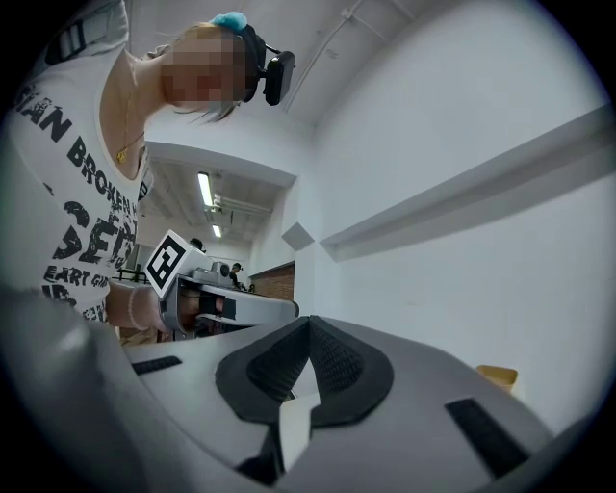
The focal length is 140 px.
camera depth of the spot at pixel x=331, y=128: 133.3 cm
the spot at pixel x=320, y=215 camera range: 124.1 cm
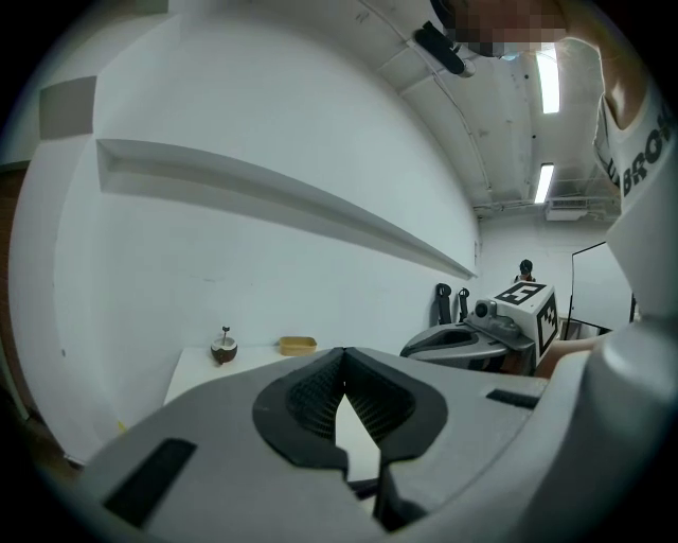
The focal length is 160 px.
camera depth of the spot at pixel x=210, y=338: 55.4 cm
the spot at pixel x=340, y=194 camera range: 78.6 cm
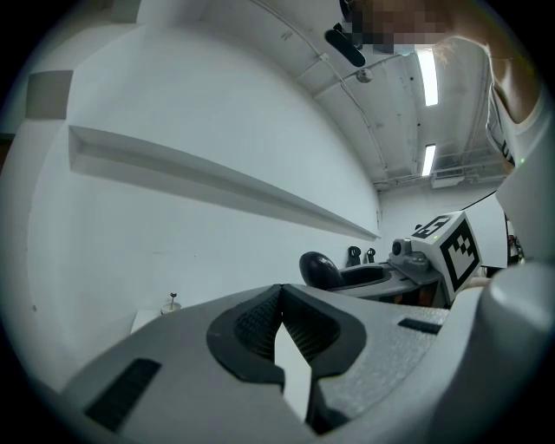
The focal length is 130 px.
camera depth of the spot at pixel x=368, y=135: 208.4 cm
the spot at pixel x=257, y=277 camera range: 86.1 cm
